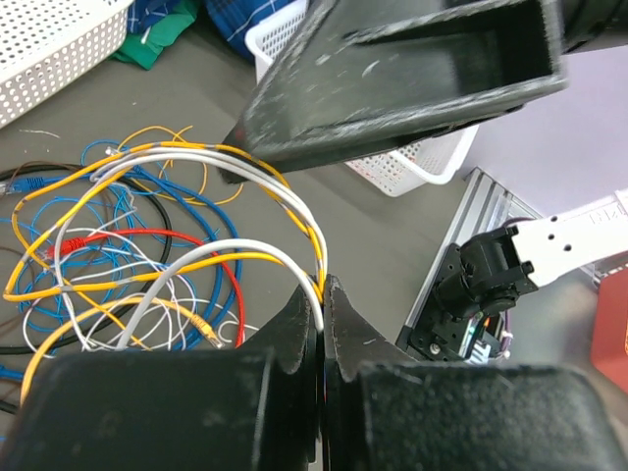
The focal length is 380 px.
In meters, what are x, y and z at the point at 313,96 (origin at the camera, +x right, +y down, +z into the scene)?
(-0.001, -0.033, 0.091)

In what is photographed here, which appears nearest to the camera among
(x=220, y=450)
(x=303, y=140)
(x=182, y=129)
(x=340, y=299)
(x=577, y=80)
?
(x=220, y=450)

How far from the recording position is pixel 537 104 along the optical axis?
621mm

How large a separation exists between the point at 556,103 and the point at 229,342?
24.02 inches

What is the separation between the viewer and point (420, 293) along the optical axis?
21.40 inches

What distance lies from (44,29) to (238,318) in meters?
0.45

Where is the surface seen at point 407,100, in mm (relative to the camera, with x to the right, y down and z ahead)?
(23, -35, 97)

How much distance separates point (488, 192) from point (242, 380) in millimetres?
765

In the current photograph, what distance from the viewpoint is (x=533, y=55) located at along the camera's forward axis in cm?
9.5

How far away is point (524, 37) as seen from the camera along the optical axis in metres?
0.10

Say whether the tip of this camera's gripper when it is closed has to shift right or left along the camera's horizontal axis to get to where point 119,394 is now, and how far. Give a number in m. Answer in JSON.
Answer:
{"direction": "left", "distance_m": 0.018}

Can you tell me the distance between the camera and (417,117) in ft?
0.31

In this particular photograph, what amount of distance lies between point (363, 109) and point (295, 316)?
5.6 cm

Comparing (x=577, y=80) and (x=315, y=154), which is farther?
(x=577, y=80)

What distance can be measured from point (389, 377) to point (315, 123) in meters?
0.07

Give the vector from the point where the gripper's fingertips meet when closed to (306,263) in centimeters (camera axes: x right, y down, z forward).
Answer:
(-1.7, 1.6, 35.2)

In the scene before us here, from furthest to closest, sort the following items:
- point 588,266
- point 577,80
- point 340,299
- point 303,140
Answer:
1. point 588,266
2. point 577,80
3. point 340,299
4. point 303,140

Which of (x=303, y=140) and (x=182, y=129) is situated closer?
(x=303, y=140)

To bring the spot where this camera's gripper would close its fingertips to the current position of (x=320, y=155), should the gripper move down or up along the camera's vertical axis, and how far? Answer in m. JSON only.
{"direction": "up", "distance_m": 0.041}

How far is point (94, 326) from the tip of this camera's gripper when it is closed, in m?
0.32

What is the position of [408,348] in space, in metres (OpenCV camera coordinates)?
(0.115, 0.145, 0.491)

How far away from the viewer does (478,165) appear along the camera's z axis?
2.445 ft

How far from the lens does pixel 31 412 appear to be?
0.103 feet

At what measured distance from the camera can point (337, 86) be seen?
92 millimetres

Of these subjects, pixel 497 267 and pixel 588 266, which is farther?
pixel 588 266

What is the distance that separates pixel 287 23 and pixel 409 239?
38.4cm

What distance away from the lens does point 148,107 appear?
52.8 centimetres
